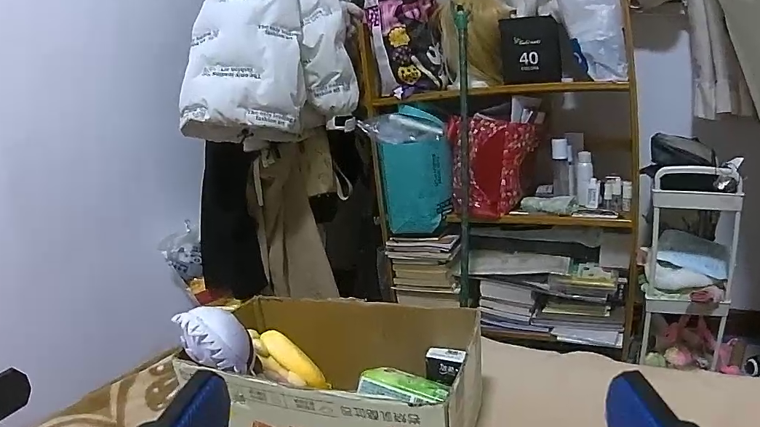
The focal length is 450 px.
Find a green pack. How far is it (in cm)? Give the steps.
Location: (402, 385)
Edges: (359, 377), (448, 396)
Size in pixels = sqrt((448 - 359)^2 + (396 - 377)^2) = 91 px
Real size: about 6.7 cm
Depth = focal length * real size / size in pixels = 450 * 6.7 / 91 = 33.1 cm
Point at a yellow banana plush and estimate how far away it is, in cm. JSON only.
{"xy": [290, 356], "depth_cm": 40.8}
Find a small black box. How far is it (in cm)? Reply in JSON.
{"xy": [446, 362], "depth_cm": 39.0}
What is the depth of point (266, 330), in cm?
46.7
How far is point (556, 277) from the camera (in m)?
1.11
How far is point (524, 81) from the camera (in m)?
1.00
